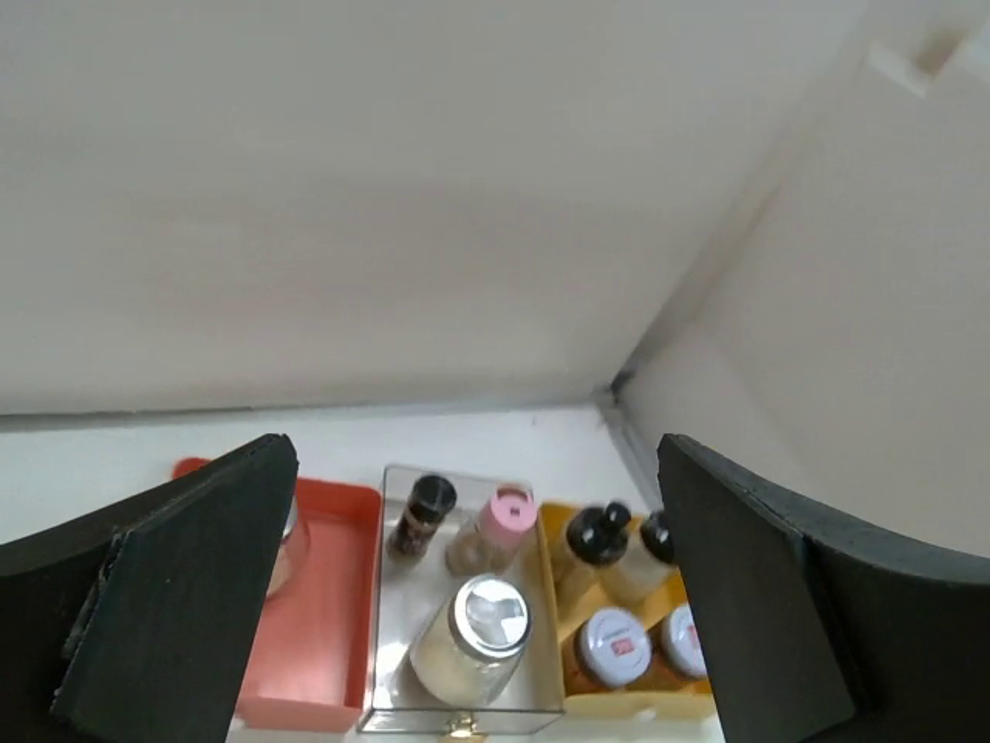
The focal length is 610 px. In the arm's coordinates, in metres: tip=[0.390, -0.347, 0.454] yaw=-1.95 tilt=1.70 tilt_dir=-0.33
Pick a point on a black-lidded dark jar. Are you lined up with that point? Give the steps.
Black-lidded dark jar: at (421, 516)
Going straight down, the gripper lands: below the picture
Gap right in the picture ≈ 0.071 m
Gap up in the picture ≈ 0.211 m
Picture right, in the arm's axes = (cos(yaw), sin(yaw)) = (cos(-1.95), sin(-1.95)) = (-0.370, -0.929)
Picture up, in the arm's axes = (-sin(yaw), cos(yaw)) = (0.929, -0.370)
Move = gap right · picture right + gap up · picture up = 0.071 · (-0.370, -0.929) + 0.211 · (0.929, -0.370) = (0.170, -0.144) m
New position = tip + move = (0.390, -0.347) + (0.170, -0.144) = (0.560, -0.491) m
Length of the move = √(0.170² + (-0.144)²) = 0.223 m
Lined up (within 0.02 m)? 0.223 ≥ 0.02, so no
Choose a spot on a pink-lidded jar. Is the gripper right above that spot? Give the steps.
Pink-lidded jar: at (498, 531)
Going straight down, the gripper lands: below the picture
Gap right in the picture ≈ 0.140 m
Gap up in the picture ≈ 0.207 m
Picture right, in the arm's axes = (cos(yaw), sin(yaw)) = (cos(-1.95), sin(-1.95)) = (-0.370, -0.929)
Picture up, in the arm's axes = (-sin(yaw), cos(yaw)) = (0.929, -0.370)
Move = gap right · picture right + gap up · picture up = 0.140 · (-0.370, -0.929) + 0.207 · (0.929, -0.370) = (0.141, -0.207) m
New position = tip + move = (0.390, -0.347) + (0.141, -0.207) = (0.531, -0.554) m
Length of the move = √(0.141² + (-0.207)²) = 0.250 m
Lined up (within 0.02 m)? 0.250 ≥ 0.02, so no
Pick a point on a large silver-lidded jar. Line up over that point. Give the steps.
Large silver-lidded jar: at (481, 632)
Going straight down, the gripper lands: below the picture
Gap right in the picture ≈ 0.126 m
Gap up in the picture ≈ 0.111 m
Picture right, in the arm's axes = (cos(yaw), sin(yaw)) = (cos(-1.95), sin(-1.95)) = (-0.370, -0.929)
Picture up, in the arm's axes = (-sin(yaw), cos(yaw)) = (0.929, -0.370)
Move = gap right · picture right + gap up · picture up = 0.126 · (-0.370, -0.929) + 0.111 · (0.929, -0.370) = (0.056, -0.158) m
New position = tip + move = (0.390, -0.347) + (0.056, -0.158) = (0.446, -0.505) m
Length of the move = √(0.056² + (-0.158)²) = 0.168 m
Lined up already (within 0.02 m)? 0.168 ≥ 0.02, so no
